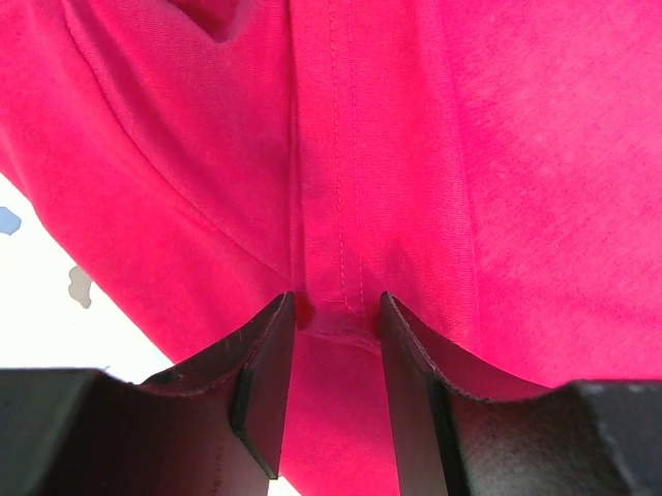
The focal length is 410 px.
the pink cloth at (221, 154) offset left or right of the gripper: 4.2 cm to the left
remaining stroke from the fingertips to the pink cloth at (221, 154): 4.1 cm
